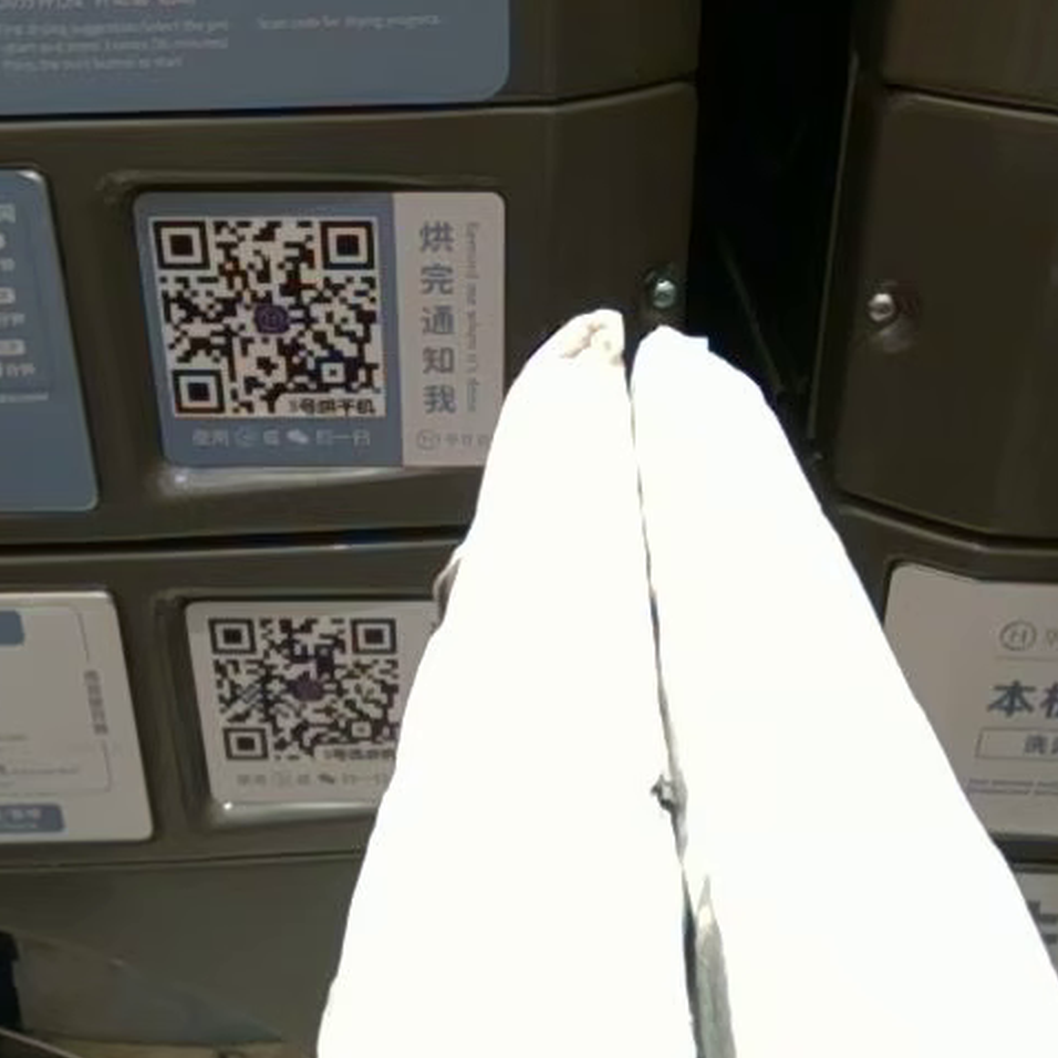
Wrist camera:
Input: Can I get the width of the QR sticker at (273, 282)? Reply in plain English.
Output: My estimate is 62 mm.
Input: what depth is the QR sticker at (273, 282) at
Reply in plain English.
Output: About 406 mm.
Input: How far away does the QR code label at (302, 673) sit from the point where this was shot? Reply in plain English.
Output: 478 mm from the camera.
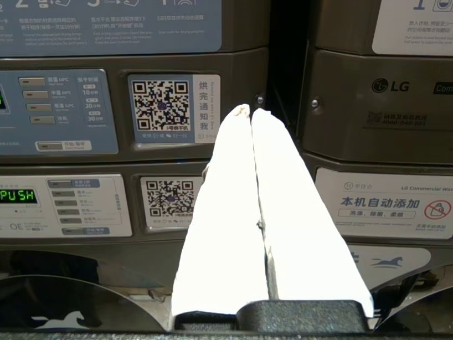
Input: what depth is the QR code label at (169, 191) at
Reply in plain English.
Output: About 475 mm.
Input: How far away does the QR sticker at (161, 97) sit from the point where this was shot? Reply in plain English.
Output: 406 mm from the camera.
